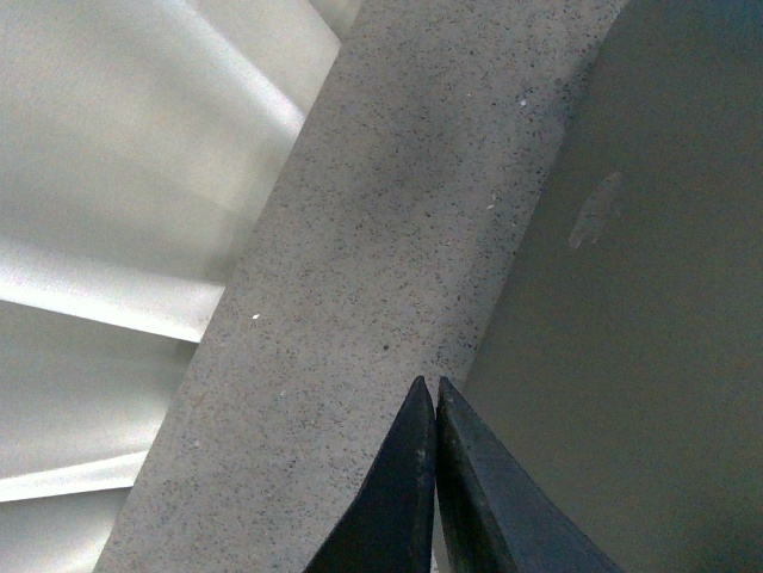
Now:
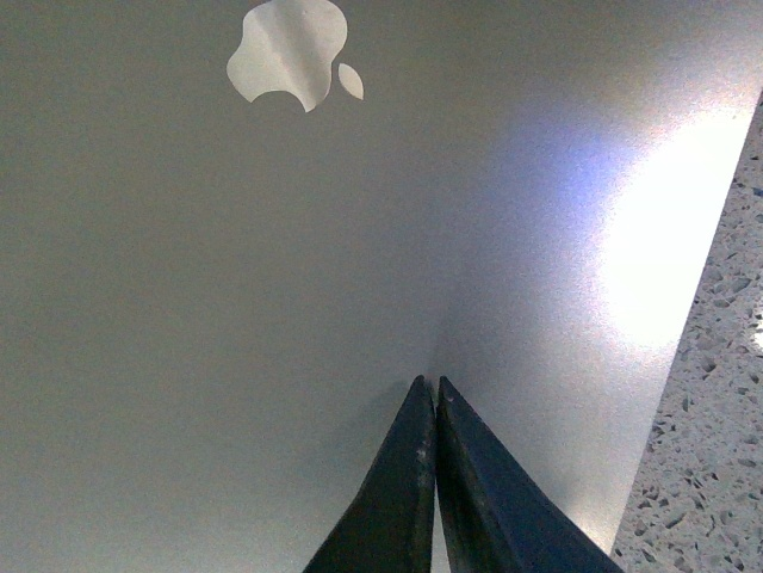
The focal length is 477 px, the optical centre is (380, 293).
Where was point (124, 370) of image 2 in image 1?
[628, 472]
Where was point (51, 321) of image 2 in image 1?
[579, 439]
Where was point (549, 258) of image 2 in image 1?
out of view
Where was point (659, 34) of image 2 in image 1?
out of view
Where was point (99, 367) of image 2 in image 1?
[610, 468]
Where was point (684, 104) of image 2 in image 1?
out of view
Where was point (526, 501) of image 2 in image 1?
on the gripper
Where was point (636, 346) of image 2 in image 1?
out of view
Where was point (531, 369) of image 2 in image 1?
out of view
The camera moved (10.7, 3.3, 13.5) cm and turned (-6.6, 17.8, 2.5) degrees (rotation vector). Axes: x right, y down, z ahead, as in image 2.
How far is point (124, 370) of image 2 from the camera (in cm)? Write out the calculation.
Same point in image 1: (628, 472)
Lens distortion: small
With the camera's turn undone = (628, 472) rotated by (6.6, -17.8, -2.5) degrees = (462, 391)
Disparity in x = 462 - 124 = 338 px
Pixels from centre = 462 - 380 = 82 px
Depth = (focal length * move right - pixels from centre * move ahead) / disparity = (477 * 10.7 - 82 * 13.5) / 338 = (5103.9 - 1107) / 338 = 3996.9 / 338 = 11.8 cm
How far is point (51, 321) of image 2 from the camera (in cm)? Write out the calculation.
Same point in image 1: (579, 439)
Lens distortion: small
With the camera's turn undone = (579, 439) rotated by (6.6, -17.8, -2.5) degrees = (422, 367)
Disparity in x = 422 - 51 = 371 px
Pixels from centre = 422 - 380 = 42 px
Depth = (focal length * move right - pixels from centre * move ahead) / disparity = (477 * 10.7 - 42 * 13.5) / 371 = (5103.9 - 567) / 371 = 4536.9 / 371 = 12.2 cm
